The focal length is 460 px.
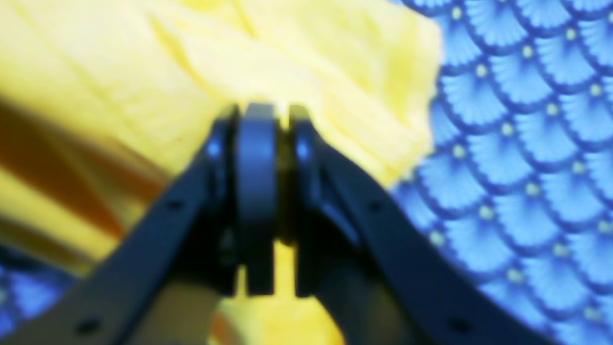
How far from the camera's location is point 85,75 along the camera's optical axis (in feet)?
0.435

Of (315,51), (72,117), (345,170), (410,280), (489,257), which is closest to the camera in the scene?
(410,280)

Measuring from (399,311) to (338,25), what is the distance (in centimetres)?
12.9

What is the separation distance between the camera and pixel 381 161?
17.3cm

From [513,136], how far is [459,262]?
2.51 inches

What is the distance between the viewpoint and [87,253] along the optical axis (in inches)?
6.06

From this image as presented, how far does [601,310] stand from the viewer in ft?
0.699

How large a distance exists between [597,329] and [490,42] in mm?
138

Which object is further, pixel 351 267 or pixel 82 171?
pixel 82 171

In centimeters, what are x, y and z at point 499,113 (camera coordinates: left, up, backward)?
(-8.8, 2.7, -21.4)

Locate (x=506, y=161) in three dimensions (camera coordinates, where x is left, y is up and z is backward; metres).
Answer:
(-0.090, 0.005, -0.212)

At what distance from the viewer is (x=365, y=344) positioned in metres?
0.079

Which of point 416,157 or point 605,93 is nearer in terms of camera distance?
point 416,157

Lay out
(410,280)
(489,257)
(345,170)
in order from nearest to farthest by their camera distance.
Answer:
(410,280) → (345,170) → (489,257)

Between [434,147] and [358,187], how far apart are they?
0.407 feet

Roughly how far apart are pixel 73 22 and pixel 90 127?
33mm

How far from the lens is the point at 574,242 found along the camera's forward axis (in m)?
0.215

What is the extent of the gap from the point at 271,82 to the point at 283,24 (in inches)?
1.10

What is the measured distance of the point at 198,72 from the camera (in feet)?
0.470

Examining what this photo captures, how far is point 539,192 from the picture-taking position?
0.703 ft

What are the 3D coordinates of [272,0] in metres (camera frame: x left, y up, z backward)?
(0.012, 0.062, -0.165)

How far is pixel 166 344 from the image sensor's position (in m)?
0.069

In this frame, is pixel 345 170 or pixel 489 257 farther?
pixel 489 257
